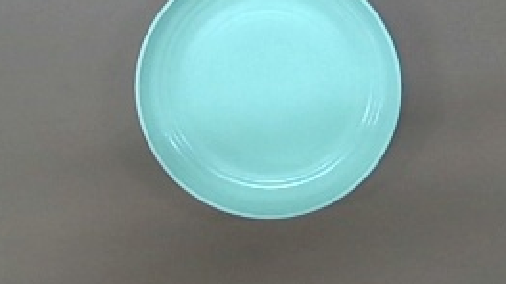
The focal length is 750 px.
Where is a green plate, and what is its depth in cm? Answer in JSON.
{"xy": [269, 87], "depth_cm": 57.0}
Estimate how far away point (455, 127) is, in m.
0.579
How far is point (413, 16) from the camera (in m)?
0.565
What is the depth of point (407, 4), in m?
0.563
